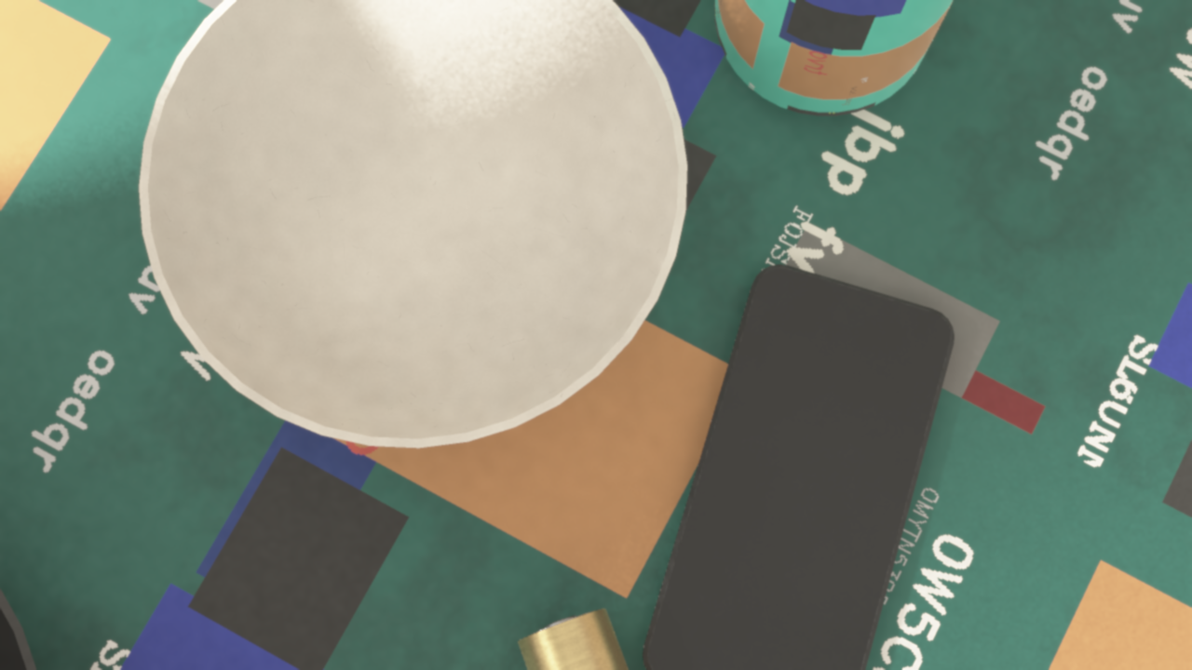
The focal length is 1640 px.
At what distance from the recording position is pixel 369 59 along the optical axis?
619mm

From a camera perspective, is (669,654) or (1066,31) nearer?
(669,654)

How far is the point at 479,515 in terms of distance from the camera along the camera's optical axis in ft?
1.976

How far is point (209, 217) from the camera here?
1.939ft

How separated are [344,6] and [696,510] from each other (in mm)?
225

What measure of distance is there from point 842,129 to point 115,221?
281 mm

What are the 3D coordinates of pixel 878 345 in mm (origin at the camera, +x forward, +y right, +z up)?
(607, 105, -4)

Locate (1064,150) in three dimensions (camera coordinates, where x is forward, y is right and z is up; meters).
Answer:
(0.632, 0.180, 0.071)

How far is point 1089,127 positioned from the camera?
633 mm

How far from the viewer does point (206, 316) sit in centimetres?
56.7

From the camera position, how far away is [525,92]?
2.036 feet

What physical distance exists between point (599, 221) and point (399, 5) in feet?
0.357

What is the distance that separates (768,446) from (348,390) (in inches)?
6.03

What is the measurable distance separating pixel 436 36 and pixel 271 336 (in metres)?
0.129

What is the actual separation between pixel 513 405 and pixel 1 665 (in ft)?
0.663

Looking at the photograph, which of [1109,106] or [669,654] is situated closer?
[669,654]

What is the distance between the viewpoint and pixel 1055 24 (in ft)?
2.107

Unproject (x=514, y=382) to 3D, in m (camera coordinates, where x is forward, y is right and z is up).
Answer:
(0.584, -0.029, -0.017)

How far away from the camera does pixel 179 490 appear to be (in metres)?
0.604

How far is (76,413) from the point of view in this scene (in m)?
0.610
